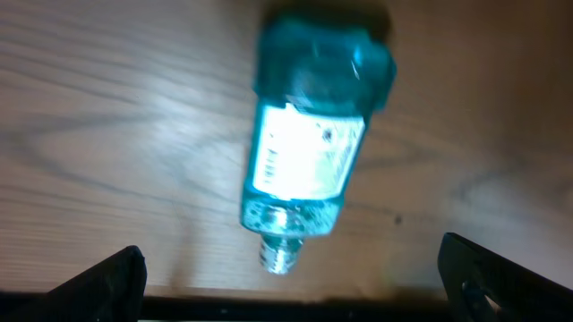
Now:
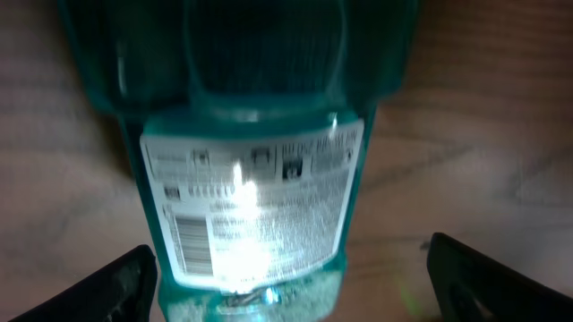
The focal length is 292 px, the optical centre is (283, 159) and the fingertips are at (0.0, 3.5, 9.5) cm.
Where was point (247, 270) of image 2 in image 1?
[292, 186]
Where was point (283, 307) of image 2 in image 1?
[304, 218]
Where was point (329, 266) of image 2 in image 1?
[334, 200]
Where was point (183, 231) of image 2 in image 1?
[268, 156]
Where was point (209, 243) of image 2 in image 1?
[277, 165]
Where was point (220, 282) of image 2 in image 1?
[276, 190]
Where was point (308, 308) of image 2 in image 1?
[317, 224]
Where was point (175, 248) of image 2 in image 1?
[260, 165]
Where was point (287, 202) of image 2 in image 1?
[322, 153]
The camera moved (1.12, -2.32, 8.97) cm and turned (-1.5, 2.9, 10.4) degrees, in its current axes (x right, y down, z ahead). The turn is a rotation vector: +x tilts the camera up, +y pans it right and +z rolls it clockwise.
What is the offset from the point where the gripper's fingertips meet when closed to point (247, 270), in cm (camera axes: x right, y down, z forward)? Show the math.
Same point in image 1: (292, 186)
Lens distortion: small
Without the rotation = (292, 186) rotated by (1.5, -2.9, -10.4) degrees = (281, 178)
Shift in y = 178 - 270 = -92 px
Pixels from centre = 178 - 159 = 19 px
Depth = (focal length × move down - pixels from centre × move ahead) / shift = (292 × (-2.32) - 19 × 8.97) / (-92) = (-677.44 - 170.43) / (-92) = -847.87 / (-92) = 9.2 cm
Right of the camera = (x - centre x) × depth / focal length = (247 - 283) × 9.2 / 292 = -1.1 cm
Down from the camera = (y - centre y) × depth / focal length = (270 - 159) × 9.2 / 292 = 3.5 cm
Offset = (right, down, depth) - fingertips = (-1.1, 3.5, 9.2) - (0.0, 3.5, 9.5) = (-1.1, 0.0, -0.3) cm
Between the fingers? yes
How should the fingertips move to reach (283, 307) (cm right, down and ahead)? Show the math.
Same point in image 1: (304, 218)
Lens distortion: small
Without the rotation = (304, 218) rotated by (1.5, -2.9, -10.4) degrees = (299, 207)
Shift in y = 207 - 307 = -100 px
Pixels from centre = 207 - 159 = 48 px
Depth = (focal length × move down - pixels from centre × move ahead) / shift = (292 × (-2.32) - 48 × 8.97) / (-100) = (-677.44 - 430.56) / (-100) = -1108 / (-100) = 11.1 cm
Right of the camera = (x - centre x) × depth / focal length = (283 - 283) × 11.1 / 292 = 0.0 cm
Down from the camera = (y - centre y) × depth / focal length = (307 - 159) × 11.1 / 292 = 5.6 cm
Offset = (right, down, depth) - fingertips = (0.0, 5.6, 11.1) - (0.0, 3.5, 9.5) = (0.0, 2.1, 1.6) cm
Between the fingers? no
